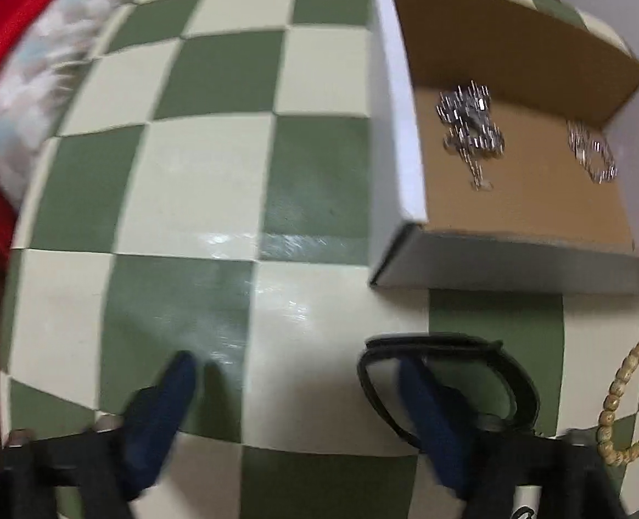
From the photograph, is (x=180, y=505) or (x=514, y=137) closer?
(x=180, y=505)

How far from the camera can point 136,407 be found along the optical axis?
78 mm

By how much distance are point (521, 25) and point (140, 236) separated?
21.5 cm

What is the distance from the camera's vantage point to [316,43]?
176 millimetres

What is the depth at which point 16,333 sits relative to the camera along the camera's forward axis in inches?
5.21

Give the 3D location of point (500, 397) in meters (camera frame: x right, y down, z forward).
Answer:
(0.081, 0.060, 0.125)

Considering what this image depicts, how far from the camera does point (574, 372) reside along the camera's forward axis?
125 millimetres

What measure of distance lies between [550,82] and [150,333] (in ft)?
0.817

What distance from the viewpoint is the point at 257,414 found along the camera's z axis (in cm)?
12.5

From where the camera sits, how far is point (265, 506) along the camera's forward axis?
0.375 ft

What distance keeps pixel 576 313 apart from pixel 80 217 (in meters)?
0.266

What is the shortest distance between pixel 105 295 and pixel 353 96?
16.2 cm

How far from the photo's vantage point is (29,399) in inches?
4.83

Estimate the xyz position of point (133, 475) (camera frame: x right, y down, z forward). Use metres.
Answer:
(-0.043, 0.051, 0.058)

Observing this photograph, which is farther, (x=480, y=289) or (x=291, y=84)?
(x=291, y=84)

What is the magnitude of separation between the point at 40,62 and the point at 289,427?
1.134 feet

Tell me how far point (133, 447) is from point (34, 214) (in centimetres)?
17.4

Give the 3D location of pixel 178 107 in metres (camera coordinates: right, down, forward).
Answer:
(-0.079, -0.087, 0.166)

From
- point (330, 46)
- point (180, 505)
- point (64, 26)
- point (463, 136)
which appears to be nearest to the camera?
point (180, 505)

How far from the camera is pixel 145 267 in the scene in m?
0.142

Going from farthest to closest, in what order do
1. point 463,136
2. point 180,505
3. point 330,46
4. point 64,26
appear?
1. point 64,26
2. point 330,46
3. point 463,136
4. point 180,505

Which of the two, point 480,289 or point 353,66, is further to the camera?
point 353,66

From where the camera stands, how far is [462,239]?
0.251ft
